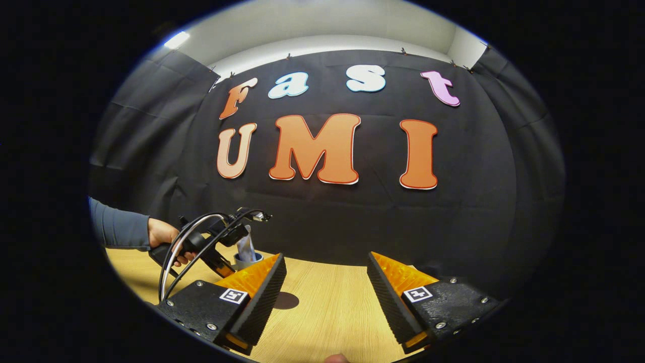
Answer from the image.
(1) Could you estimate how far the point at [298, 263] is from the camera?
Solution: Around 57.7 centimeters.
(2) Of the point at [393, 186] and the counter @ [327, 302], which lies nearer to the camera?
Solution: It looks like the counter @ [327, 302] is nearer.
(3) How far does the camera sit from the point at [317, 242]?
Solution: Close to 59.7 centimeters.
